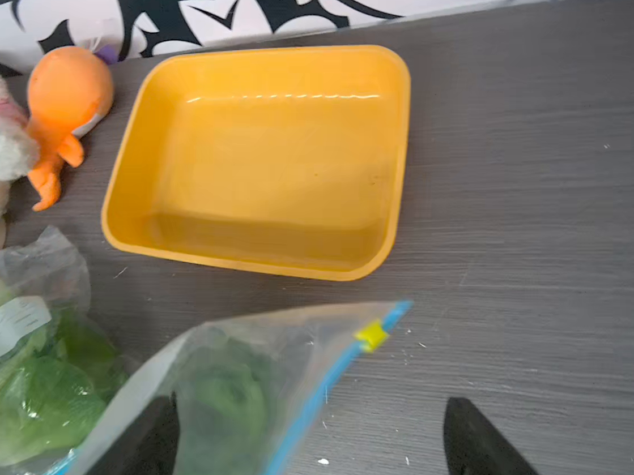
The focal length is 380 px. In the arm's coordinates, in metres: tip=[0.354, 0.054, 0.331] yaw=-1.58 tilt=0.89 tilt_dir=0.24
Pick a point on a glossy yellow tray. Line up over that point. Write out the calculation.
Glossy yellow tray: at (256, 179)
Spot straight below the gripper: (415, 381)
Offset right in the picture ≈ -0.178 m
Offset up in the picture ≈ 0.214 m
Picture right, in the arm's axes = (cos(yaw), sin(yaw)) = (cos(-1.58), sin(-1.58)) = (-0.009, -1.000)
Picture up, in the arm's axes = (-sin(yaw), cos(yaw)) = (1.000, -0.009)
Move = offset right · picture right + offset up · picture up = -0.178 · (-0.009, -1.000) + 0.214 · (1.000, -0.009) = (0.216, 0.176) m
Goal = tip + move = (0.354, 0.054) + (0.216, 0.176) = (0.570, 0.230) m
Distance to move = √(0.216² + 0.176²) = 0.279 m
Lined up before moving (within 0.02 m)? 0.279 ≥ 0.02, so no
